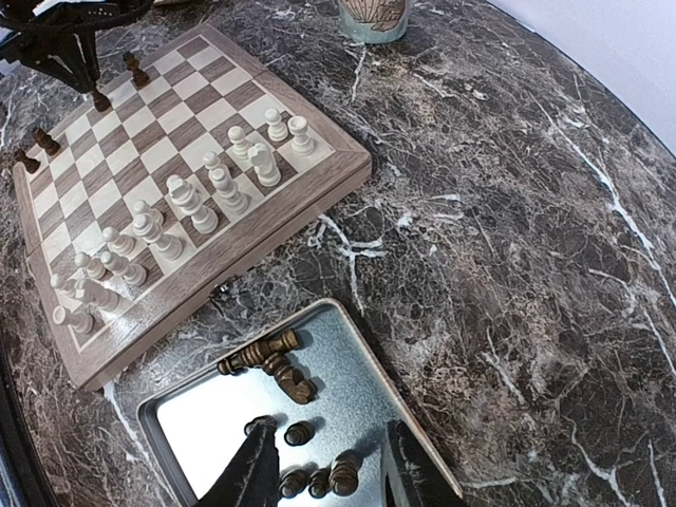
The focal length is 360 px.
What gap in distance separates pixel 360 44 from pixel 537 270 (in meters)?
0.291

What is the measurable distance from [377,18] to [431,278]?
0.871 feet

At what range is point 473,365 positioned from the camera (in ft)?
0.737

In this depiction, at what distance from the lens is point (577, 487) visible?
0.594ft

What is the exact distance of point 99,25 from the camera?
198 millimetres

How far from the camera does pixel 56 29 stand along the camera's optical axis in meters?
0.196

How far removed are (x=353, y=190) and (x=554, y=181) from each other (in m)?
0.179

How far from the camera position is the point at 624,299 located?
227mm

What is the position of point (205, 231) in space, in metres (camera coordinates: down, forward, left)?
(-0.016, 0.246, 0.087)

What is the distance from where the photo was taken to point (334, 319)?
243 mm

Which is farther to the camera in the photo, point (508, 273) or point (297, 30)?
point (297, 30)

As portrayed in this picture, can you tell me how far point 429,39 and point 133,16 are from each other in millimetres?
304

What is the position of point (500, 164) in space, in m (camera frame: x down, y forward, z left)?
(-0.077, 0.281, -0.147)

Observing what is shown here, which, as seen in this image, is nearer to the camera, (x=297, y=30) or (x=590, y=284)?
(x=590, y=284)

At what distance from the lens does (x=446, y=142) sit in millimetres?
292

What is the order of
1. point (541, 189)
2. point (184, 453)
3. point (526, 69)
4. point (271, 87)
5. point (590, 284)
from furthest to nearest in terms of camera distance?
point (526, 69) > point (271, 87) > point (541, 189) > point (590, 284) > point (184, 453)

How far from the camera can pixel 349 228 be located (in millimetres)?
269

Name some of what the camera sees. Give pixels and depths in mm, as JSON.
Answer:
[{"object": "metal tray", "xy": [368, 407], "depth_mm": 221}]
